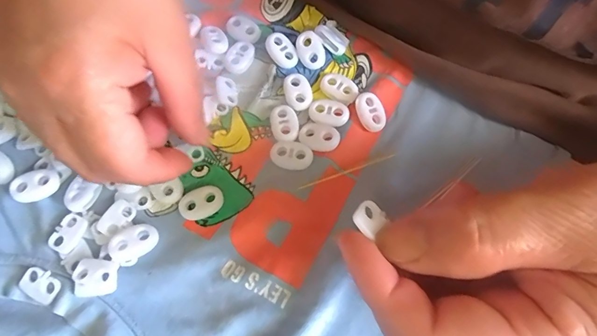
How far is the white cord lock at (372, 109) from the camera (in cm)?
20.3
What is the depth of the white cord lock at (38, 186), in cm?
18.6
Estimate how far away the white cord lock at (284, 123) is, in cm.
20.2
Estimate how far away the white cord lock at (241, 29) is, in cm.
22.5
